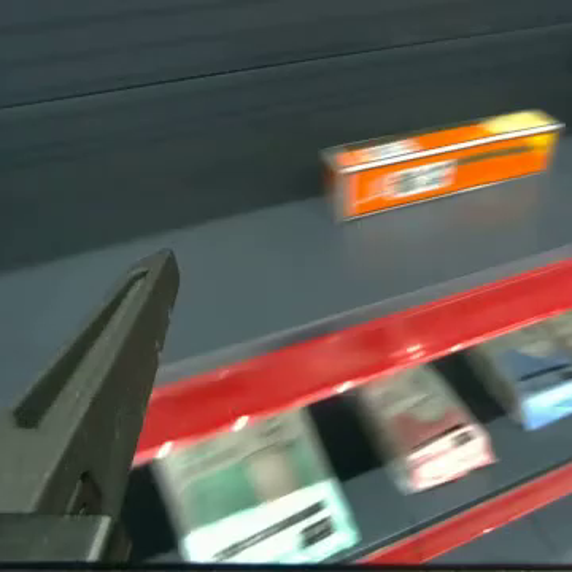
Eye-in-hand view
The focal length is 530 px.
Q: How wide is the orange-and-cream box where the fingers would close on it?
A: 0.052 metres
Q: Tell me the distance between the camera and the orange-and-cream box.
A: 0.405 metres
